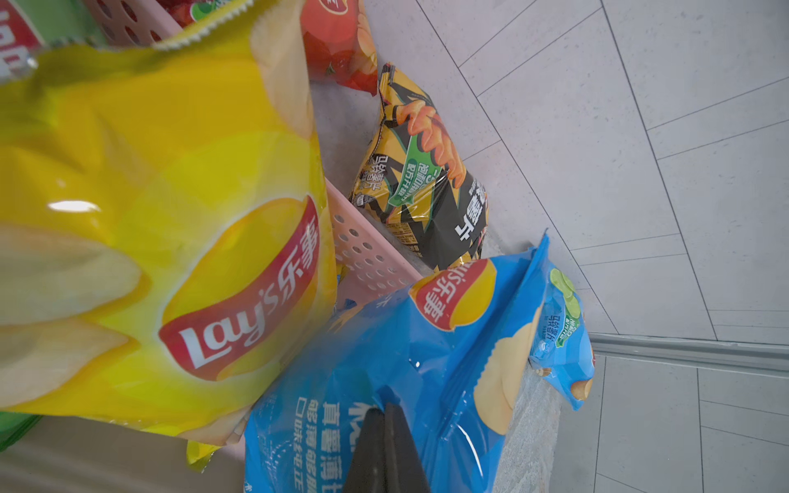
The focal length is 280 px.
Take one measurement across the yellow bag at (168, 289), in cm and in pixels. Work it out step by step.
Physical size ~ 12.4 cm
Opposite edges: (168, 40), (168, 434)
Size in pixels = 434 - 40 = 394 px
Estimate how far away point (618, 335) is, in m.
0.527
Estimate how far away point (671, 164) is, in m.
0.286
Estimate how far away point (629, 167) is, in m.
0.307
